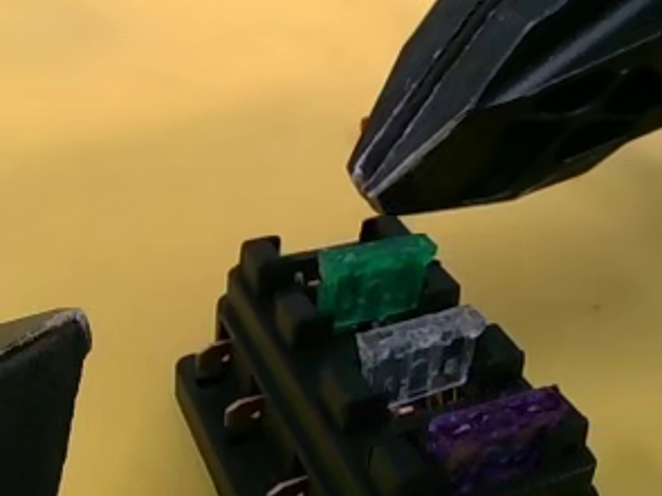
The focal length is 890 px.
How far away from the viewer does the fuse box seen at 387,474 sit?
about 10.9 cm
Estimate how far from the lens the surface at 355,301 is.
about 13.0 cm
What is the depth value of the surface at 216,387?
about 15.0 cm
